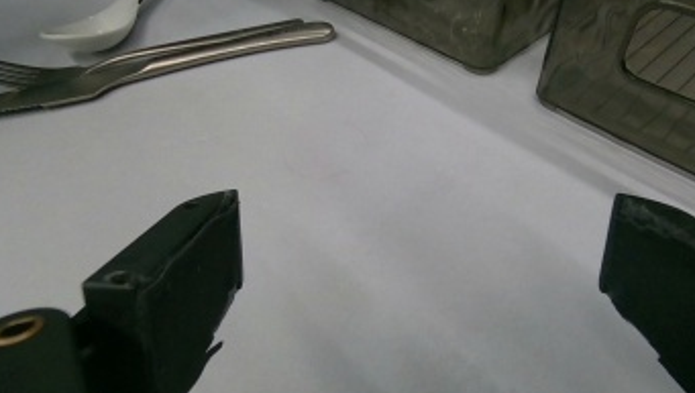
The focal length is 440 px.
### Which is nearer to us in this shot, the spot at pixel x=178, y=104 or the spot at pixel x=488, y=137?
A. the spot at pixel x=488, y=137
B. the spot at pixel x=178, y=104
A

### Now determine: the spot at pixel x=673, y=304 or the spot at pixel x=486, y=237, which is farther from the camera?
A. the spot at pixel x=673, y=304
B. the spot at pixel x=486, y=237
B

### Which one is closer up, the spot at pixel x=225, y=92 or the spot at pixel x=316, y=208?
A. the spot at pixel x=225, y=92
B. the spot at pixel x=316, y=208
B

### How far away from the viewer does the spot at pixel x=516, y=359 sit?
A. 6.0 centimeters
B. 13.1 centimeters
B

